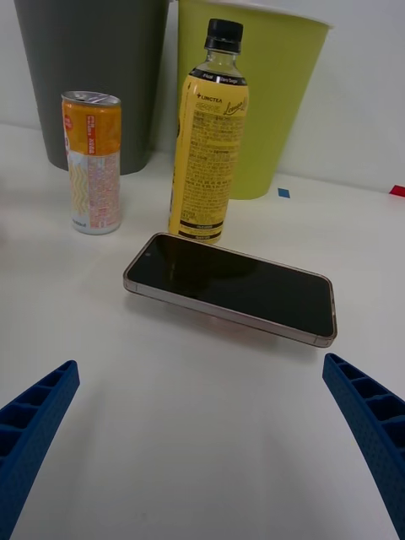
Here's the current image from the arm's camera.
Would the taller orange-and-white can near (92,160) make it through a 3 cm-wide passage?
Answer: nope
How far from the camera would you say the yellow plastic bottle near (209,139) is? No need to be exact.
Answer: I'd estimate 30 cm.
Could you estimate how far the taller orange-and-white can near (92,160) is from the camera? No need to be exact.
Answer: Depth: 31 cm.
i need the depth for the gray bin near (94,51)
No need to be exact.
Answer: 39 cm or so.
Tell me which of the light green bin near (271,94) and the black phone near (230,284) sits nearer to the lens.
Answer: Should be the black phone.
